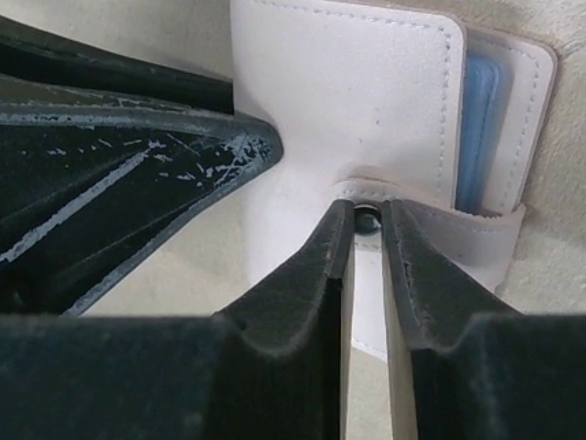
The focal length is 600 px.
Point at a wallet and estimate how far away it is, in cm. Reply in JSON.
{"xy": [352, 63], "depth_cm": 14.3}
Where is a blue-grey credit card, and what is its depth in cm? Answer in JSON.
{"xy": [485, 74], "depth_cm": 13.8}
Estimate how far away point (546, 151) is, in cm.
14.4
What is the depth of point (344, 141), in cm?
15.4
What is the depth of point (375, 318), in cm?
17.9
